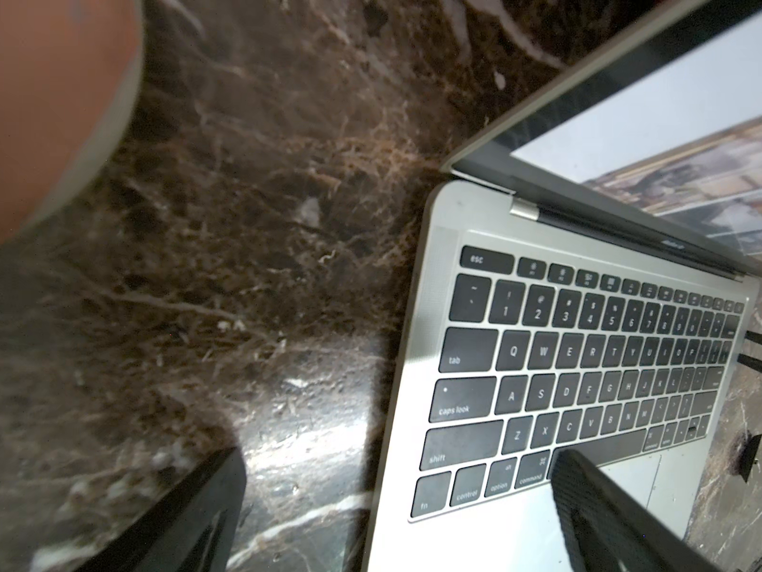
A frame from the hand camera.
Prompt: The laptop is the target. How far do I shift sideways and vertically to align? A rough figure will do. Answer in a sentence.
Response: The gripper is lined up with the laptop once it moves 3 in to the right and 3 in up.

